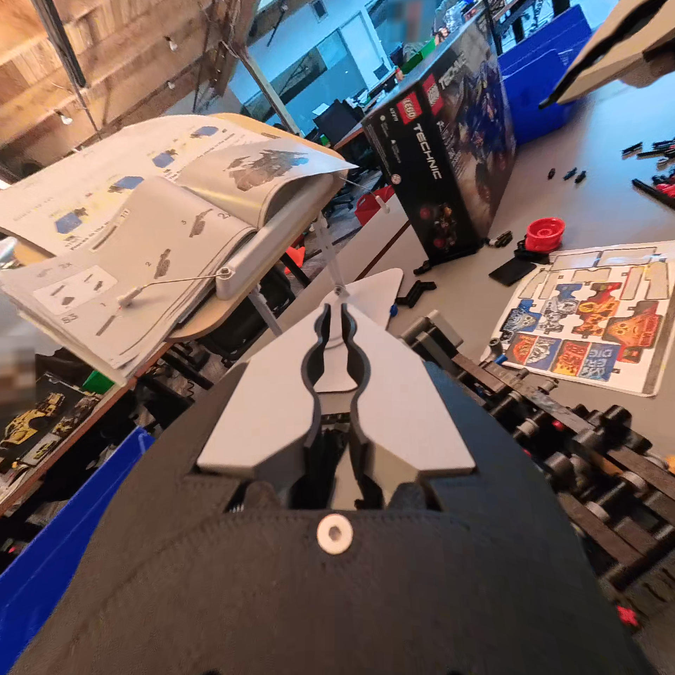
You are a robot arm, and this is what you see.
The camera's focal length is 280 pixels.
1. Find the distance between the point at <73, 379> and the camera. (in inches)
60.8 inches.
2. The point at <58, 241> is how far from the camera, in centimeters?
27.7 centimeters.
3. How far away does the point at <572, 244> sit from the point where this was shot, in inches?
10.8 inches.
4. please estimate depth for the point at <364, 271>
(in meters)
0.513 meters.
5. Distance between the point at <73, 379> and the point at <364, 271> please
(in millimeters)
1844 millimeters.
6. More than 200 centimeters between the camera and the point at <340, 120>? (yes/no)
Yes.
